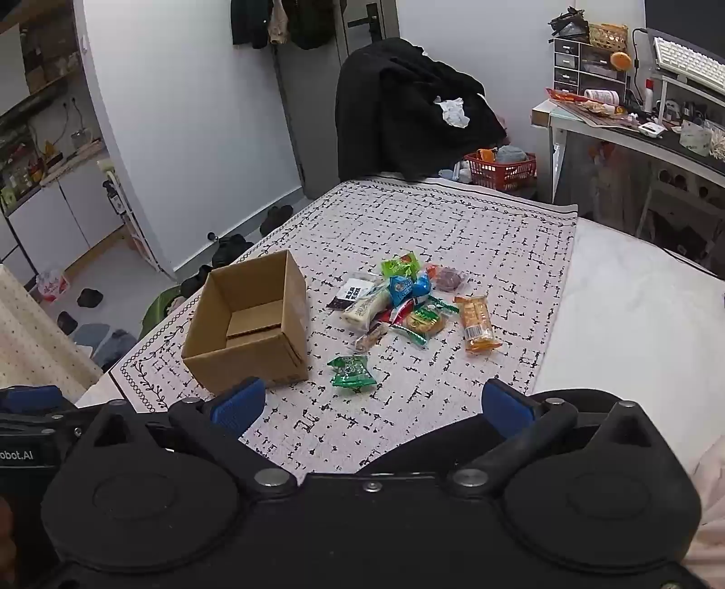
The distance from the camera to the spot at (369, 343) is 0.47 m.
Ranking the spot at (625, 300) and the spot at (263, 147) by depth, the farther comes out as the spot at (263, 147).
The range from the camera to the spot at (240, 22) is 1.09 m.
